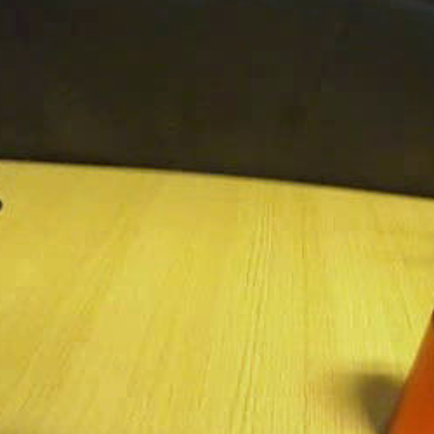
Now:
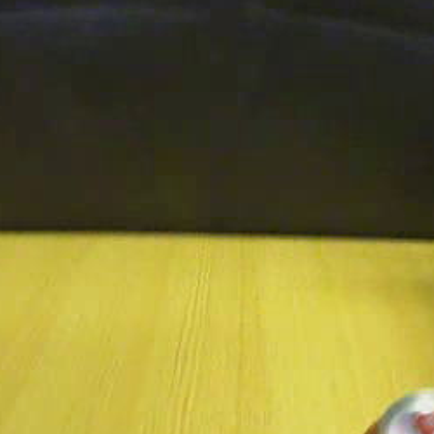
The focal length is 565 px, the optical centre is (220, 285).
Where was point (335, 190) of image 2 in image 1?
[390, 149]
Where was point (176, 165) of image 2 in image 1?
[252, 114]
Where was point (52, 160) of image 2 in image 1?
[139, 101]
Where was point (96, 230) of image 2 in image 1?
[169, 169]
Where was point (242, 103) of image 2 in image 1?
[318, 63]
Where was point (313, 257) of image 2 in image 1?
[364, 208]
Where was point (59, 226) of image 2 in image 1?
[135, 163]
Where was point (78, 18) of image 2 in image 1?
out of view
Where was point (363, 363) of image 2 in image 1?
[410, 293]
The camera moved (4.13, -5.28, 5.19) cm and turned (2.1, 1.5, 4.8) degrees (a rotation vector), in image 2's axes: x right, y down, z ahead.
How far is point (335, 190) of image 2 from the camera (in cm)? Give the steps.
Same point in image 1: (390, 149)
Lens distortion: too large to triangulate
Estimated depth ≈ 50.2 cm
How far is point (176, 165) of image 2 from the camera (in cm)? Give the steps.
Same point in image 1: (252, 114)
Lens distortion: too large to triangulate
Estimated depth ≈ 49.0 cm
